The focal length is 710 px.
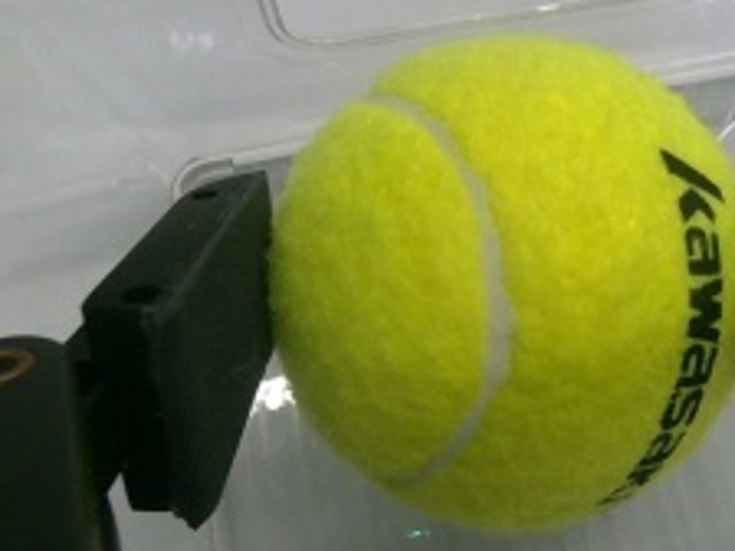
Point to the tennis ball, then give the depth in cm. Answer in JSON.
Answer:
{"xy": [513, 286], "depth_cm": 6.6}

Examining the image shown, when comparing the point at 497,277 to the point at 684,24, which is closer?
the point at 497,277

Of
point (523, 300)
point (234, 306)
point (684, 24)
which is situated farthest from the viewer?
point (684, 24)

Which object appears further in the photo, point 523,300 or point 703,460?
point 703,460

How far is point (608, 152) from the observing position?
0.068m

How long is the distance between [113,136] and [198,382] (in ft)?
0.370

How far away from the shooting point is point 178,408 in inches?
3.10

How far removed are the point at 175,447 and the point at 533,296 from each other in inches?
1.65

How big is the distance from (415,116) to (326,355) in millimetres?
27

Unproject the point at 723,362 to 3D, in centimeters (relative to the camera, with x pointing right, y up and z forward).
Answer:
(3.9, -0.9, 7.3)

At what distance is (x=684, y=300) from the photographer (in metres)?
0.067

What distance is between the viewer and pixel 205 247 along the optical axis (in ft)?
0.280

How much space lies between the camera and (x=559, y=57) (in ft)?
0.250

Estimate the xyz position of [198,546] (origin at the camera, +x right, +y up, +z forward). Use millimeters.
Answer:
(-32, -53, 142)

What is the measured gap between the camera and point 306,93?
0.170m

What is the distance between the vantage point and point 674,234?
67 millimetres

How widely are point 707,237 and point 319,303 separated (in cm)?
4.1

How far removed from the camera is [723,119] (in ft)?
0.528
